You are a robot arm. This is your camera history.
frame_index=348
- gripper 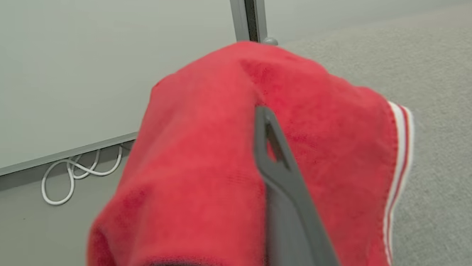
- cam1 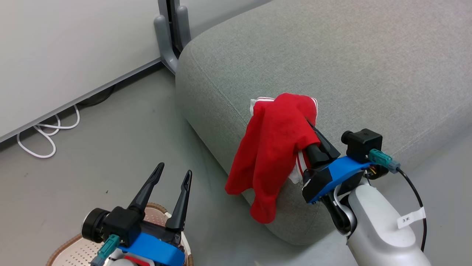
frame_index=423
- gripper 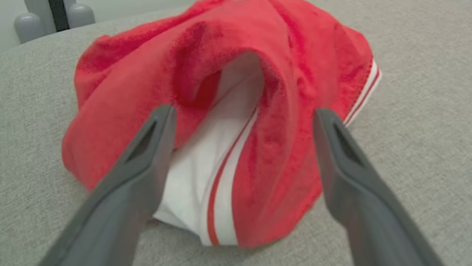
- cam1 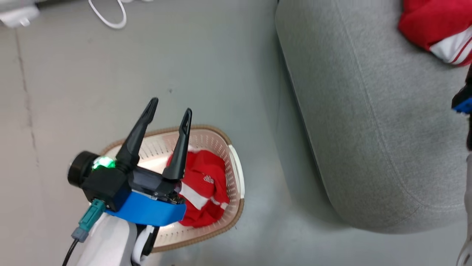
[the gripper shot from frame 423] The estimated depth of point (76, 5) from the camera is 54.7 cm.
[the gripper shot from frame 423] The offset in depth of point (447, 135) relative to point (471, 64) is -6.1 cm.
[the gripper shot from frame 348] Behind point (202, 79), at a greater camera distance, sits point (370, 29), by 38.9 cm.
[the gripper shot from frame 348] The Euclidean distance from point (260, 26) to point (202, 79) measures 70.5 cm.
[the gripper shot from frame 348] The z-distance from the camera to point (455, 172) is 25.7 cm.
